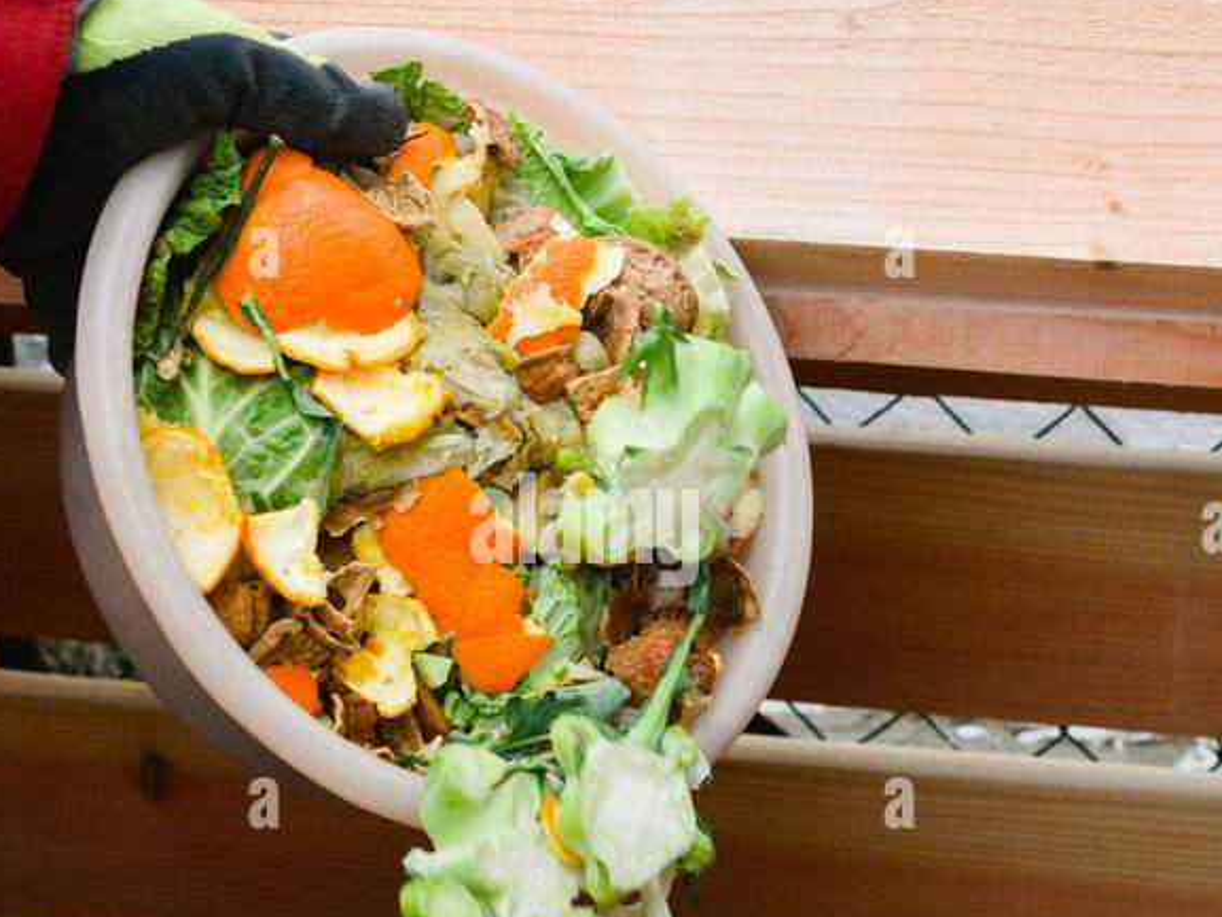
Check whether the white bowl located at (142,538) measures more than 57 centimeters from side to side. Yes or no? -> no
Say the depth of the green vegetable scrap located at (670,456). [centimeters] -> 128 centimeters
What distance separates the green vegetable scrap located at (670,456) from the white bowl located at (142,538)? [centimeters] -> 18 centimeters
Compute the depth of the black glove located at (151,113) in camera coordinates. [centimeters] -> 127 centimeters
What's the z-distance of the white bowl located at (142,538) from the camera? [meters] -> 1.24 meters
